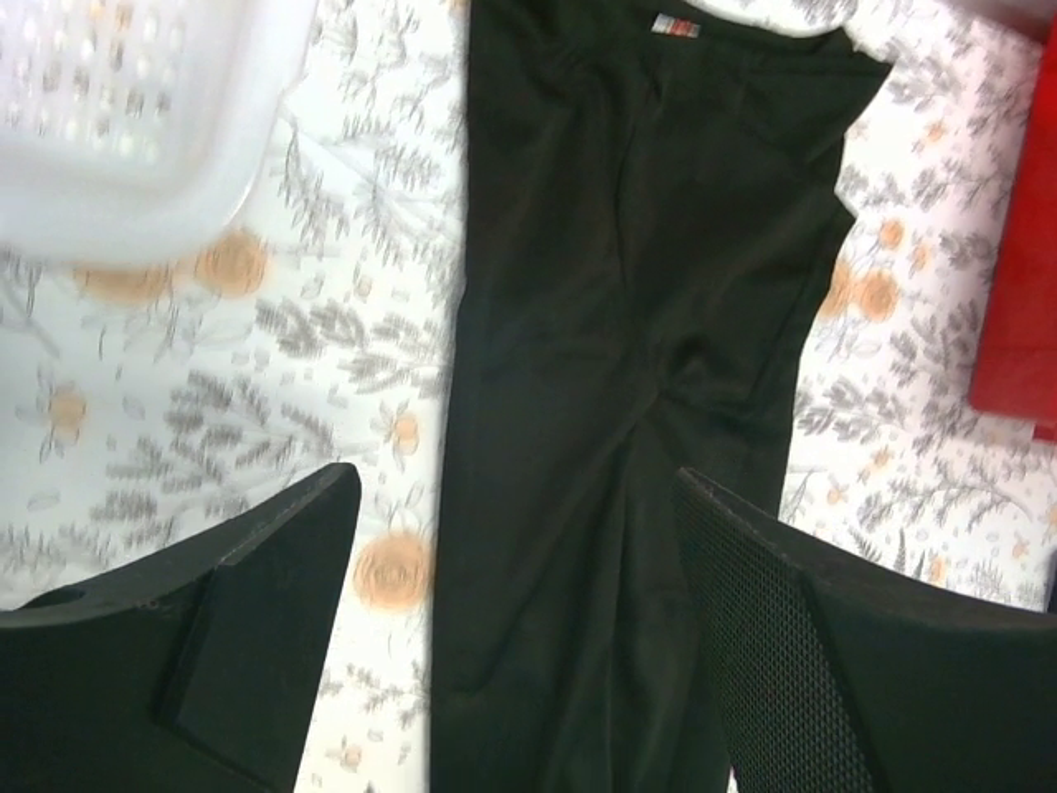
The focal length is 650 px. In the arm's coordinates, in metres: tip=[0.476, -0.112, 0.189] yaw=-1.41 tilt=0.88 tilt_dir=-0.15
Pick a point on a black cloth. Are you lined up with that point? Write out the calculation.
Black cloth: at (658, 223)
Where the gripper would land if lowered straight down: (391, 424)
Error right in the image ≈ 0.136 m
Error up in the image ≈ 0.103 m
Image right, in the arm's axes = (cos(yaw), sin(yaw)) = (cos(-1.41), sin(-1.41)) = (0.160, -0.987)
Image up, in the arm's axes = (-sin(yaw), cos(yaw)) = (0.987, 0.160)
Move = error right × image right + error up × image up = 0.136 × (0.160, -0.987) + 0.103 × (0.987, 0.160) = (0.123, -0.118) m
Target = tip + move = (0.476, -0.112) + (0.123, -0.118) = (0.599, -0.230) m
Length of the move = √(0.123² + (-0.118)²) = 0.170 m
Lined up (within 0.02 m)? 0.170 ≥ 0.02, so no
